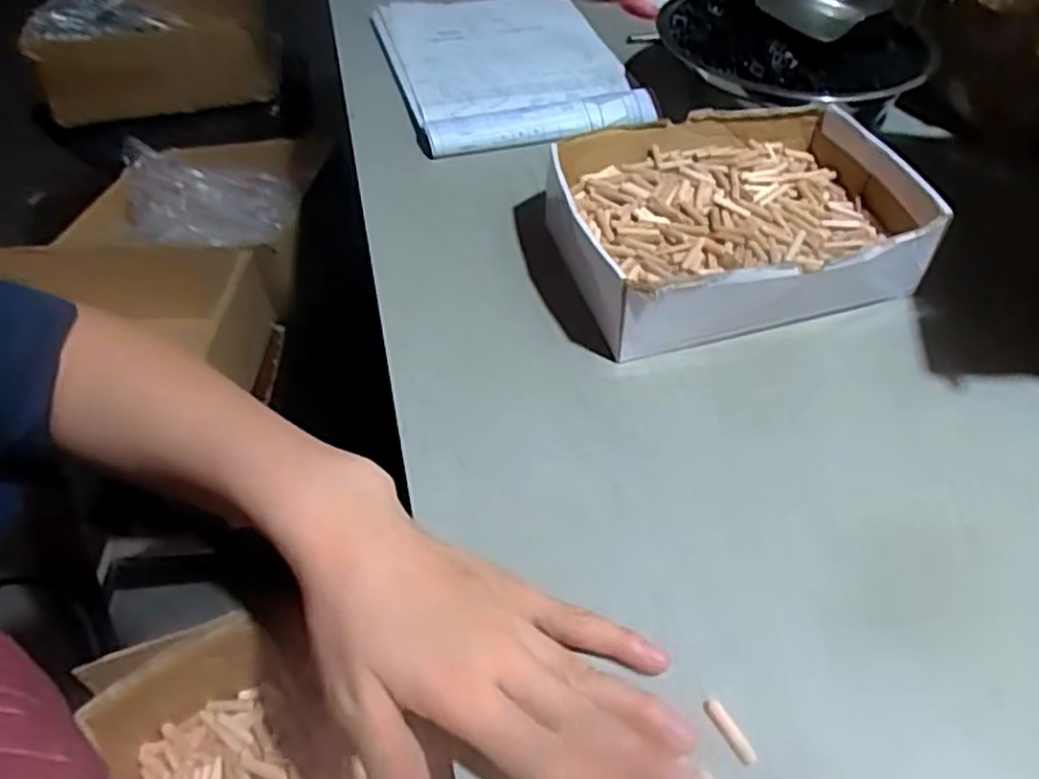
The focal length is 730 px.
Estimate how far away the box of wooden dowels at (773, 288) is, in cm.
53.1
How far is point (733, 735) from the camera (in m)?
0.314
